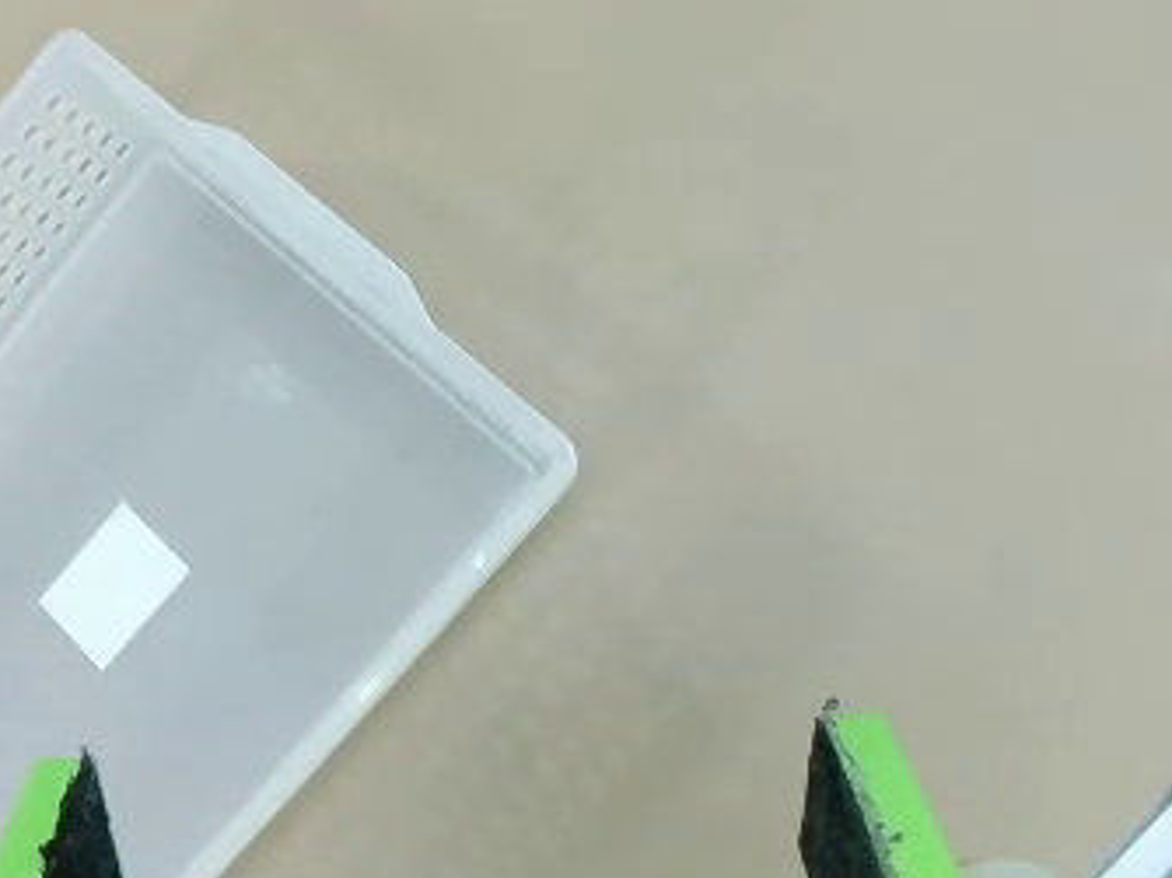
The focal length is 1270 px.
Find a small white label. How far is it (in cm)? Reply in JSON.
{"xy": [110, 585], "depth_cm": 43.6}
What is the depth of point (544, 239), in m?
0.414
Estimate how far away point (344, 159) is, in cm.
43.1
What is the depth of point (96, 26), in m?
0.458
